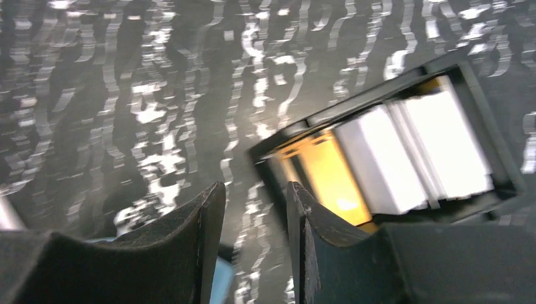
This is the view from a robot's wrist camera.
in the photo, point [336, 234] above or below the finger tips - below
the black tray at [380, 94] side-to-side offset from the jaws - right: 9 centimeters
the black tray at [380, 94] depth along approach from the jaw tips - 7 centimeters
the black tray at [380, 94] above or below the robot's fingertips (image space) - above
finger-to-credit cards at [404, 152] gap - 13 centimeters
